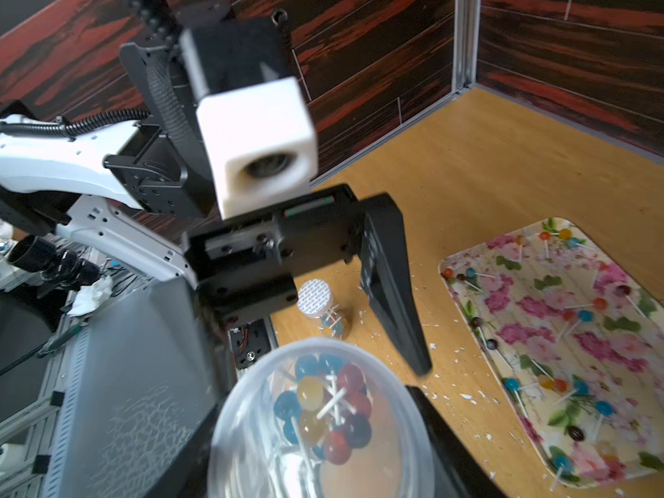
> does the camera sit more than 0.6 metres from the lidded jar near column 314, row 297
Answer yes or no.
No
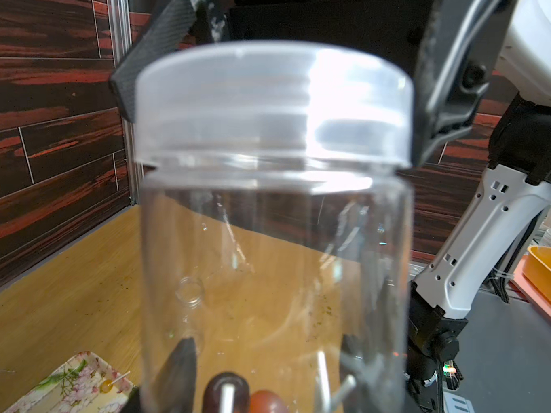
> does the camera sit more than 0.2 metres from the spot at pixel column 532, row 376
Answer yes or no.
Yes
